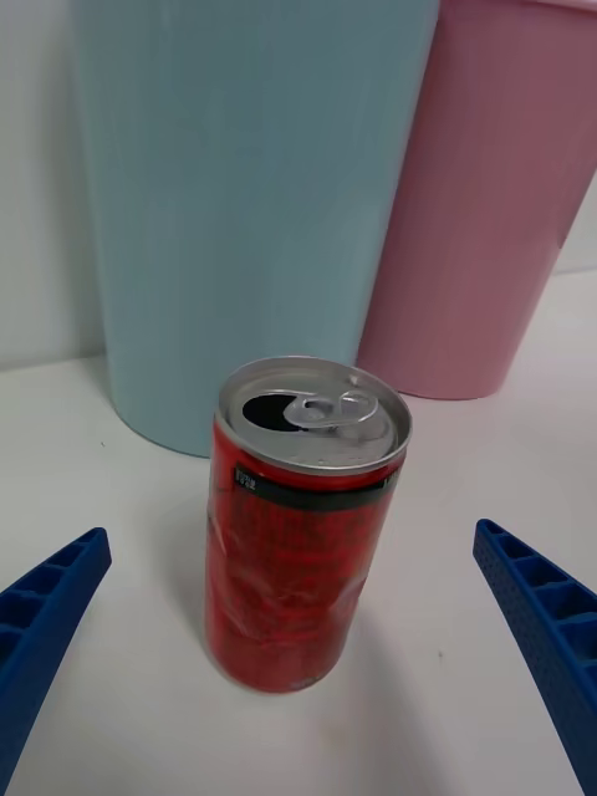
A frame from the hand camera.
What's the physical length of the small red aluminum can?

Looks like 10.9 centimetres.

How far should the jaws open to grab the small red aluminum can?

I'd estimate 4.8 centimetres.

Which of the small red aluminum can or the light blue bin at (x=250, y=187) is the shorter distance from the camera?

The small red aluminum can, it seems.

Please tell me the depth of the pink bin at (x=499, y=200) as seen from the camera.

I'd say 27.3 centimetres.

